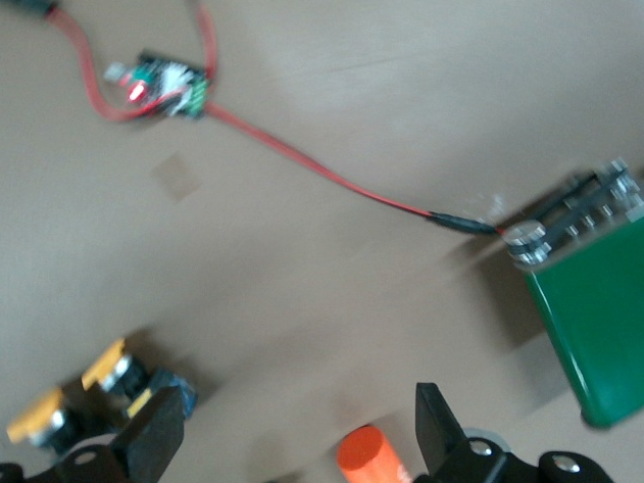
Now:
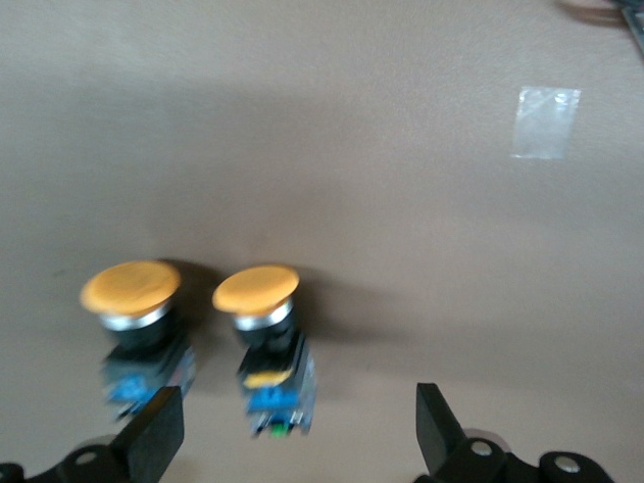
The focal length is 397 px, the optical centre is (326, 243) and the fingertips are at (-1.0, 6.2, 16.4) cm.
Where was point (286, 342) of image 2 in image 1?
[135, 377]
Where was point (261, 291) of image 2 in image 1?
[103, 361]
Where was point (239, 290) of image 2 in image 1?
[93, 370]
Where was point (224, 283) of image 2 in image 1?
[86, 373]
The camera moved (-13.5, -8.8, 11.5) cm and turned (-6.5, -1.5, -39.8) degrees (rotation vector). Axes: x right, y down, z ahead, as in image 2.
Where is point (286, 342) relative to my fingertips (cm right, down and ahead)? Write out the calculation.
Same point in image 1: (135, 377)
Lens distortion: small
Corrected for the turn = (135, 377) rotated by (6.5, 1.5, 39.8) degrees = (124, 186)
Shift in x = 124 - 286 = -162 px
Pixels from centre = 124 - 326 = -202 px
Depth = (focal length · move right - pixels from centre · move ahead) / shift = (397 · (-13.5) - (-202) · 11.5) / (-162) = (-5359.5 - (-2323)) / (-162) = -3036.5 / (-162) = 18.7 cm
Right of the camera = (x - centre x) · depth / focal length = (286 - 326) · 18.7 / 397 = -1.9 cm
Down from the camera = (y - centre y) · depth / focal length = (342 - 243) · 18.7 / 397 = 4.7 cm
From the fingertips = (right, down, depth) - fingertips = (-1.9, 4.7, 18.7) - (-1.0, 6.2, 16.4) = (-0.9, -1.5, 2.3) cm
Between the fingers? no
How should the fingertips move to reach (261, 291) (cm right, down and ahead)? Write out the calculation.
Same point in image 1: (103, 361)
Lens distortion: small
Corrected for the turn = (103, 361) rotated by (6.5, 1.5, 39.8) degrees = (108, 154)
Shift in x = 108 - 261 = -153 px
Pixels from centre = 108 - 326 = -218 px
Depth = (focal length · move right - pixels from centre · move ahead) / shift = (397 · (-13.5) - (-218) · 11.5) / (-153) = (-5359.5 - (-2507)) / (-153) = -2852.5 / (-153) = 18.6 cm
Right of the camera = (x - centre x) · depth / focal length = (261 - 326) · 18.6 / 397 = -3.0 cm
Down from the camera = (y - centre y) · depth / focal length = (291 - 243) · 18.6 / 397 = 2.2 cm
From the fingertips = (right, down, depth) - fingertips = (-3.0, 2.2, 18.6) - (-1.0, 6.2, 16.4) = (-2.0, -4.0, 2.2) cm
Between the fingers? no
